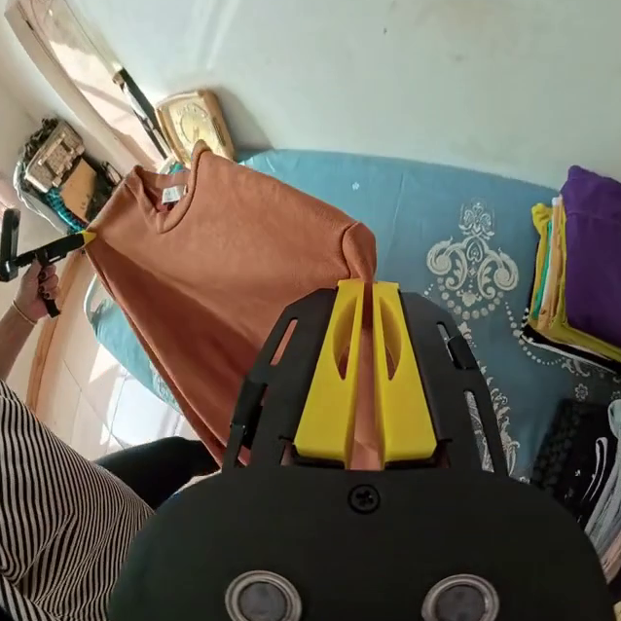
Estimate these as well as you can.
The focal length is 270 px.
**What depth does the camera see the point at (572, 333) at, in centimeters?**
roughly 42 cm

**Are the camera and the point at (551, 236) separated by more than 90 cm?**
no

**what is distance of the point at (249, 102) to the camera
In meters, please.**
roughly 0.96 m

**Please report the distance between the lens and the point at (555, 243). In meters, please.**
roughly 0.51 m

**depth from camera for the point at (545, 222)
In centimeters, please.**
roughly 60 cm

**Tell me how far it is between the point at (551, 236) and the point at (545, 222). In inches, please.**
roughly 5 in

